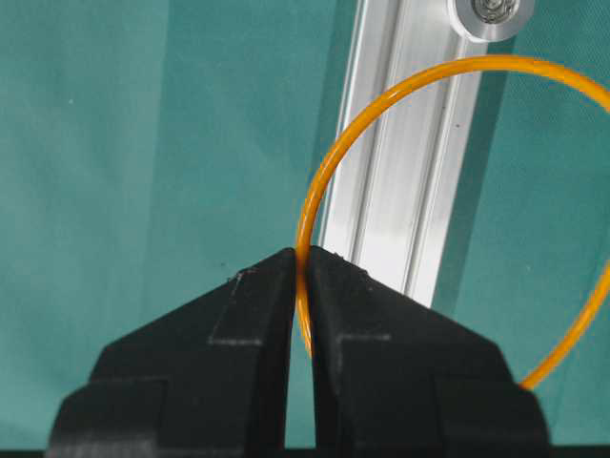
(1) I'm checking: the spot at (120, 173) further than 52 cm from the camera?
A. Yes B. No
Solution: B.
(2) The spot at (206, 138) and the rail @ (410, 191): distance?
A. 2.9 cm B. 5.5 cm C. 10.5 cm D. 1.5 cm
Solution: C.
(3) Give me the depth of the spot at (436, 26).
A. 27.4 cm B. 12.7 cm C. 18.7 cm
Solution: A.
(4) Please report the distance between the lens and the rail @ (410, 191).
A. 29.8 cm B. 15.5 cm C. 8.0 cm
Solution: A.
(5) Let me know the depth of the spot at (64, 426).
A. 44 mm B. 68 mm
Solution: B.
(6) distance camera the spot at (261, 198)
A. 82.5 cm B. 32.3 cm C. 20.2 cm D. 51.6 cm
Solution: B.
